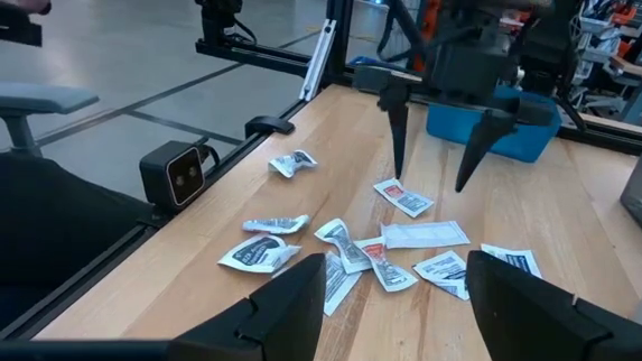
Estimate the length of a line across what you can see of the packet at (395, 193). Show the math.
Real size ~ 6.3 cm
Opposite edges: (377, 183), (425, 211)
Apparent size = sqrt((425 - 377)**2 + (211 - 183)**2) = 56 px
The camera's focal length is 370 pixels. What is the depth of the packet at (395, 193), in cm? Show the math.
Depth = focal length * real size / apparent size = 370 * 6.3 / 56 = 41.6 cm
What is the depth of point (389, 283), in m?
0.290
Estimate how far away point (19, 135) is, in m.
0.759
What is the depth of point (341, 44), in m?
0.631
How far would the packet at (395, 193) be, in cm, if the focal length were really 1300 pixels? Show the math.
Depth = focal length * real size / apparent size = 1300 * 6.3 / 56 = 146.2 cm
